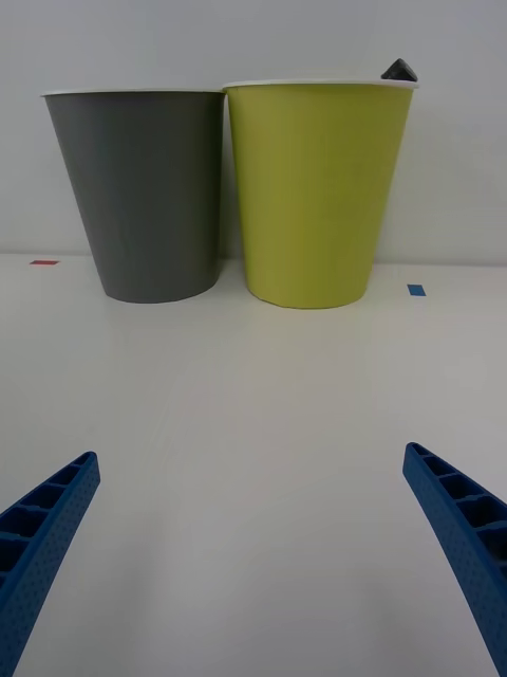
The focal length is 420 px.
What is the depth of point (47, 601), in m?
0.201
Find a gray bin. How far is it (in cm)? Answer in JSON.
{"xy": [147, 188], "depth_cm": 43.9}
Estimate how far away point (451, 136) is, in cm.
53.7
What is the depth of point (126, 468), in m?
0.277
